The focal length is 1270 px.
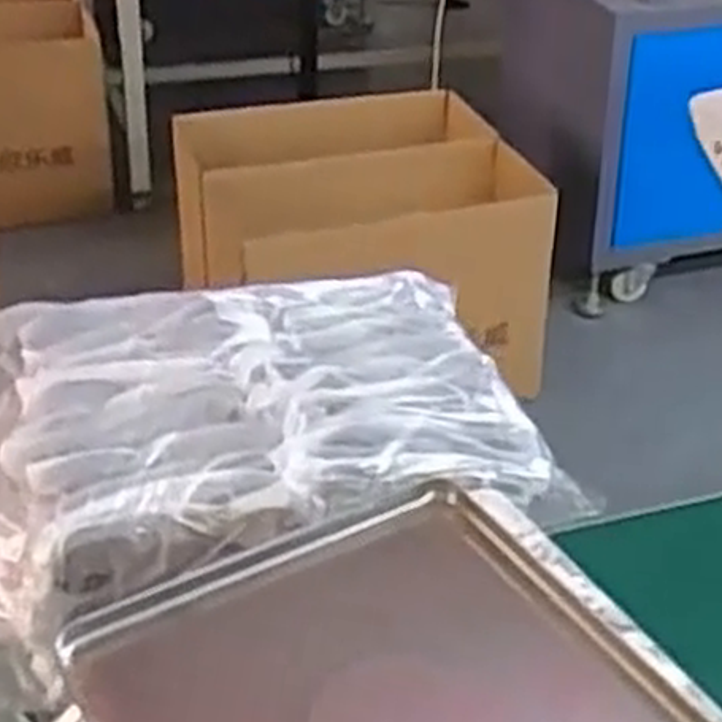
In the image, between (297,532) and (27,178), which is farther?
(27,178)

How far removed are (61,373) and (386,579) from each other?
0.723ft

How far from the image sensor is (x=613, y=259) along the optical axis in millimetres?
2547

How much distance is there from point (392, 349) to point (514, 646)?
0.214m

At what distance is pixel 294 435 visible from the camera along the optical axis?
64.4 centimetres

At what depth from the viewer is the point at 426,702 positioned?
0.517 m

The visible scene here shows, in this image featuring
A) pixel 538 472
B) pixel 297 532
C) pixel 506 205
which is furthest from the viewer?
pixel 506 205

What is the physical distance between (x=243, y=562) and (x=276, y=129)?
1789 millimetres

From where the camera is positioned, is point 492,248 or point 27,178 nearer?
point 492,248

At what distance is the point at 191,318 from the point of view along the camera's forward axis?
2.388 feet

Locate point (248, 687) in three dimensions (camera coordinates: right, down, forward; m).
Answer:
(-0.044, 0.130, 0.526)

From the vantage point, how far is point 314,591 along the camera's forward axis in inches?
22.58

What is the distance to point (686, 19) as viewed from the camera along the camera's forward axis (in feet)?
7.181

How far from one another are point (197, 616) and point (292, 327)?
20.7 centimetres

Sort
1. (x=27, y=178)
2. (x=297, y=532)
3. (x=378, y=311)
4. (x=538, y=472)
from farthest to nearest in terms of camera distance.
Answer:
1. (x=27, y=178)
2. (x=378, y=311)
3. (x=538, y=472)
4. (x=297, y=532)

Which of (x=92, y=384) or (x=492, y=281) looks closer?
(x=92, y=384)

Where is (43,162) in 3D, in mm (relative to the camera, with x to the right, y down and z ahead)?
(-681, -429, 2775)

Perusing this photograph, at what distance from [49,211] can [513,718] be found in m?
2.519

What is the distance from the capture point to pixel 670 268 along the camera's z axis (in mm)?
2522

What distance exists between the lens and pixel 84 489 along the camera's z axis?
0.614 meters

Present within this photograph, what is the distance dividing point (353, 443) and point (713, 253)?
198.9 centimetres

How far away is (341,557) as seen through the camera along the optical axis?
1.929ft

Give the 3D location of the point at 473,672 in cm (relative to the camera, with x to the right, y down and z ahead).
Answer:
(4.7, 12.8, 53.1)
